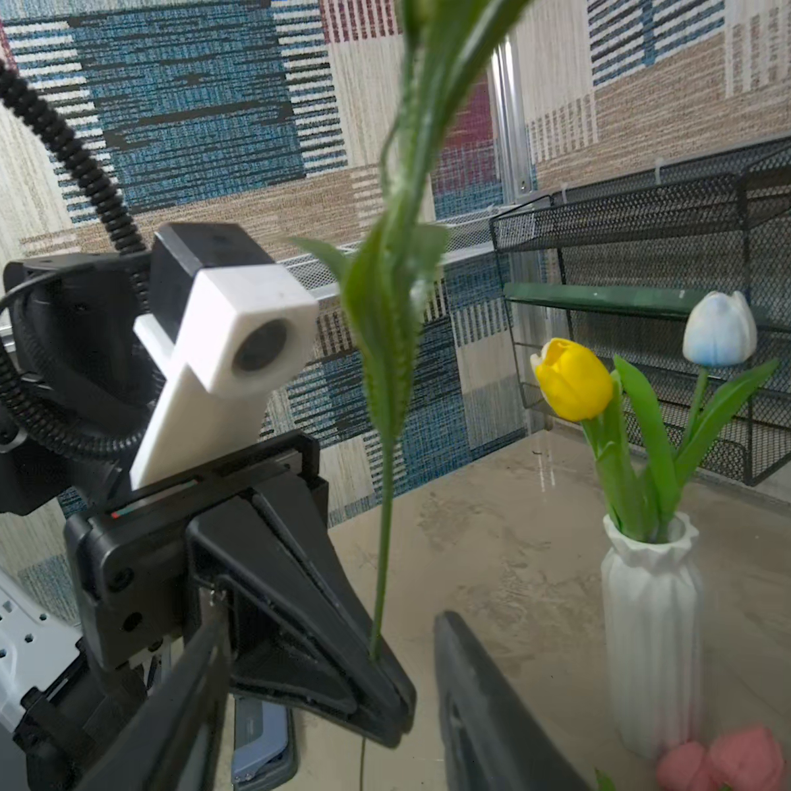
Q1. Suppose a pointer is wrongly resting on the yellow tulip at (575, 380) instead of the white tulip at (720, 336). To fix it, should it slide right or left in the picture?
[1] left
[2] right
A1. 2

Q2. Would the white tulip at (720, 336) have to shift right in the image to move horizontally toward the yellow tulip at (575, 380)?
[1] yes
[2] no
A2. 2

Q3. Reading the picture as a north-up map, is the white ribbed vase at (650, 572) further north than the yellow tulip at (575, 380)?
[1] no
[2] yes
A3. 1

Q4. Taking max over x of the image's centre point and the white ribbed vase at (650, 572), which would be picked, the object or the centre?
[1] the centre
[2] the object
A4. 2

